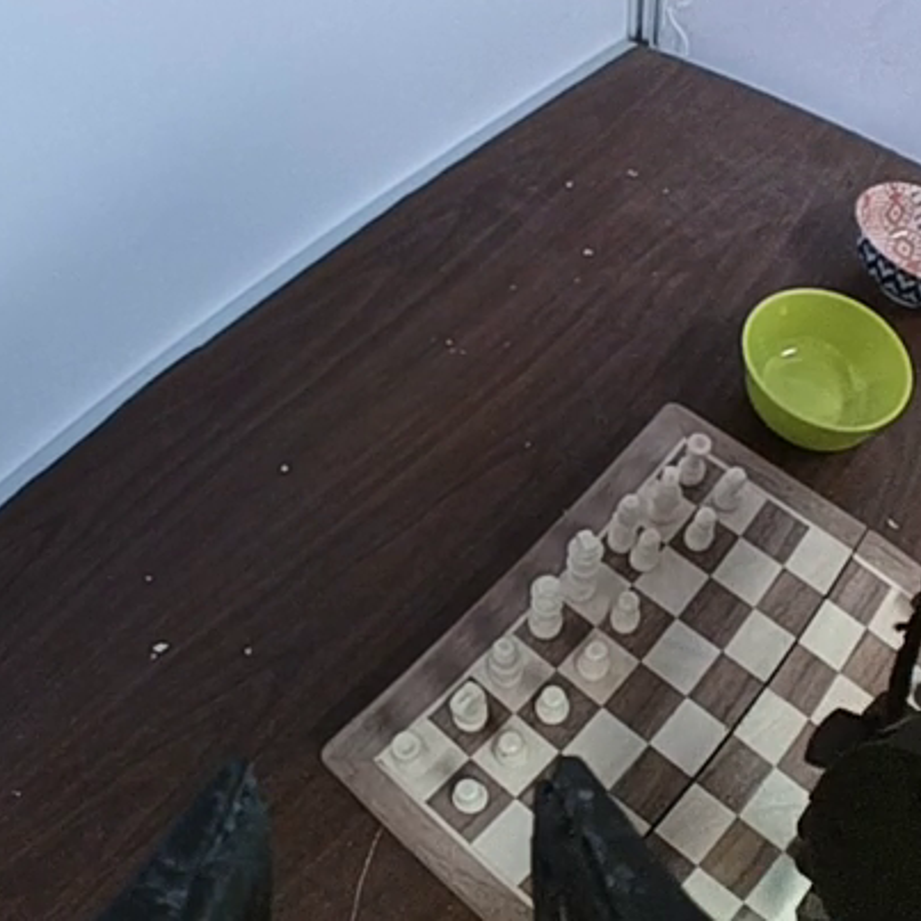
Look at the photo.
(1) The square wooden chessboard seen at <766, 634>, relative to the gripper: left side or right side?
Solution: Right for the square wooden chessboard seen at <766, 634>.
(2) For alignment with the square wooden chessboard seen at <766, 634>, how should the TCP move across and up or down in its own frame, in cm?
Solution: It's 18.8cm to the right and 17.0cm down in the gripper's frame.
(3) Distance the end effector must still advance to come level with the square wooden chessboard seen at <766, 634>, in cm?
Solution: Close to 20.8cm.
